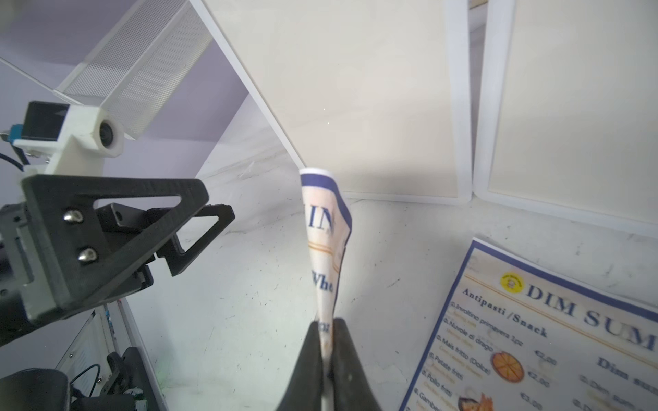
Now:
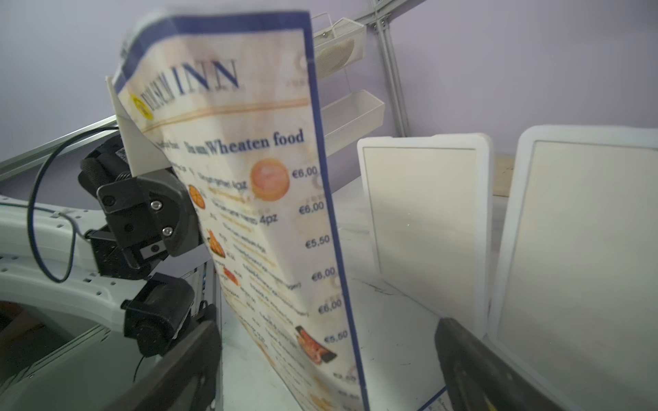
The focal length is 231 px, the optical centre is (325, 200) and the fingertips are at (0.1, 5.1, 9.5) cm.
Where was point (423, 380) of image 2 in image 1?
[423, 292]
